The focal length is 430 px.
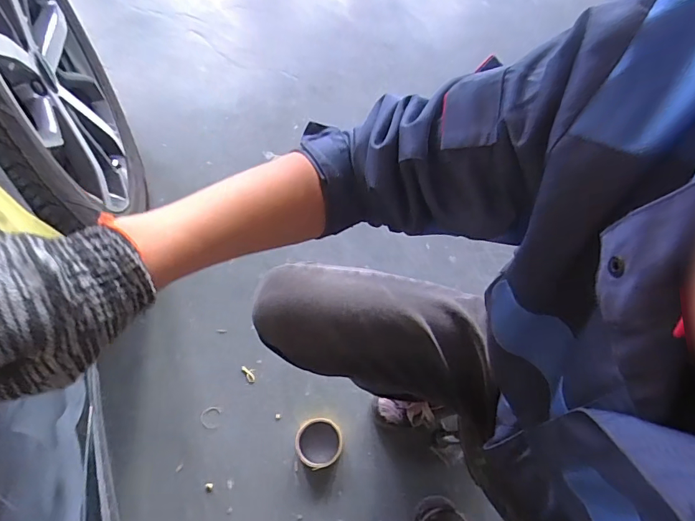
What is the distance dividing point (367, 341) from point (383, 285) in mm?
74

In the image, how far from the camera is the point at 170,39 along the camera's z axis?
1.26 m

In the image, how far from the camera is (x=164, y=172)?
3.524 feet

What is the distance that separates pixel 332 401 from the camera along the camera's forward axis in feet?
2.79

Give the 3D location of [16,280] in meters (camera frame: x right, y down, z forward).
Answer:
(-0.169, 0.010, 0.220)

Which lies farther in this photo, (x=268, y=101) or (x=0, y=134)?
(x=268, y=101)

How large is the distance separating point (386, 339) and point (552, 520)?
10.46 inches

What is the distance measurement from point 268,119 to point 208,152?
0.575ft

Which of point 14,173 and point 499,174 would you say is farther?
point 14,173

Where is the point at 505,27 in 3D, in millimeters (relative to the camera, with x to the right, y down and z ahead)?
(509, -748, 1384)

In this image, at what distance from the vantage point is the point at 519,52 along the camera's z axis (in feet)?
4.61

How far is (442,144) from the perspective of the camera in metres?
0.32

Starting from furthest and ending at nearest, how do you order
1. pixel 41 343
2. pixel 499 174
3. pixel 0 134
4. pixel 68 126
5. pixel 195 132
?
pixel 195 132
pixel 68 126
pixel 0 134
pixel 499 174
pixel 41 343

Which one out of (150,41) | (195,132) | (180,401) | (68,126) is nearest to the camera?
(68,126)

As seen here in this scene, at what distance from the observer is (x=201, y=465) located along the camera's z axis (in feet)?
2.65

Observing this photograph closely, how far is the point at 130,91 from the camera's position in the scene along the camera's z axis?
1.13 metres

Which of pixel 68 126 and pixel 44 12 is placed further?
pixel 44 12

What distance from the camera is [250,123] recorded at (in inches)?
43.78

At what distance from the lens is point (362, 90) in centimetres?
120.5

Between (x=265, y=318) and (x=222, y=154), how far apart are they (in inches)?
27.89

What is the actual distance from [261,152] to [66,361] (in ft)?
3.07

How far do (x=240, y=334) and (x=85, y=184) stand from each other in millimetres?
399

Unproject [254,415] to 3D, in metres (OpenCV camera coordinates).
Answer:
(-0.183, 0.305, 0.846)
